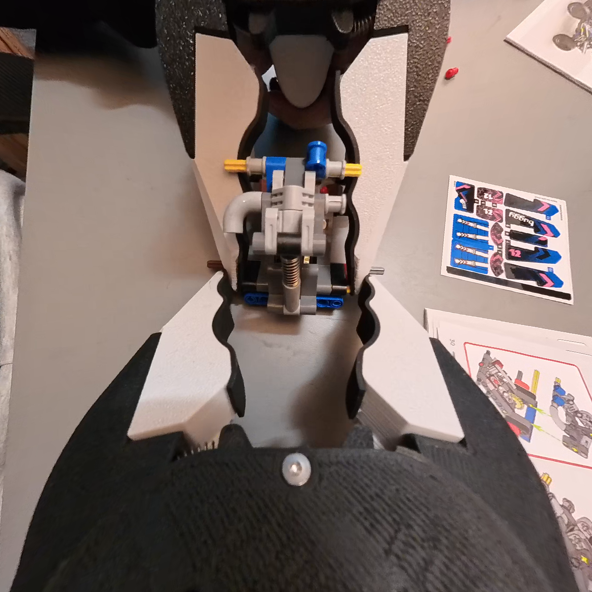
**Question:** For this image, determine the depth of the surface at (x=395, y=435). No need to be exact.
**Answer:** I'd estimate 6 centimeters.

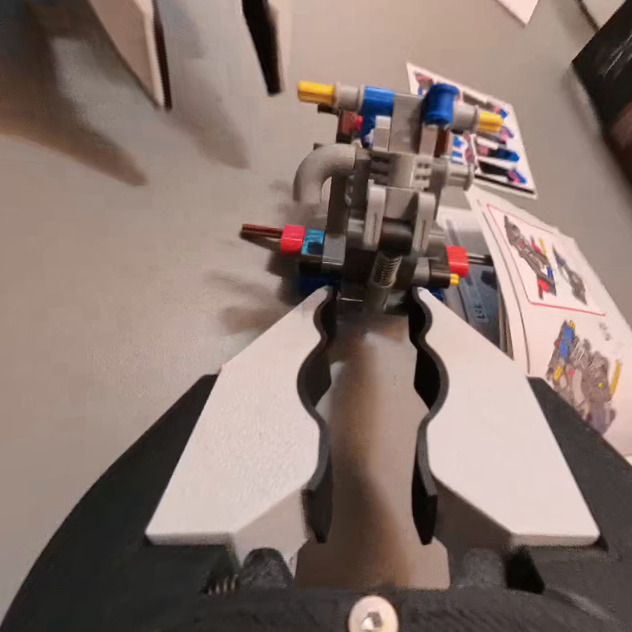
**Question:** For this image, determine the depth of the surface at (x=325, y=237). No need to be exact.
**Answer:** I'd estimate 15 centimeters.

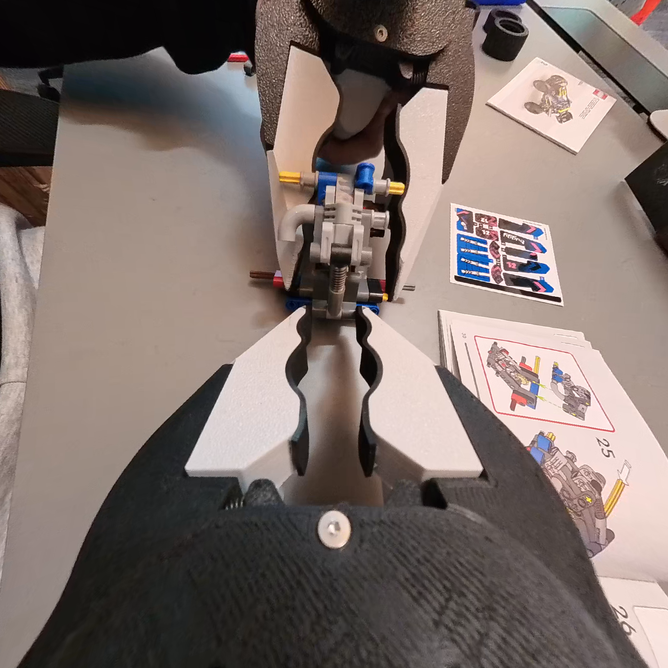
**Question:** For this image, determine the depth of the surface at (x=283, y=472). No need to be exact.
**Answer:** I'd estimate 7 centimeters.

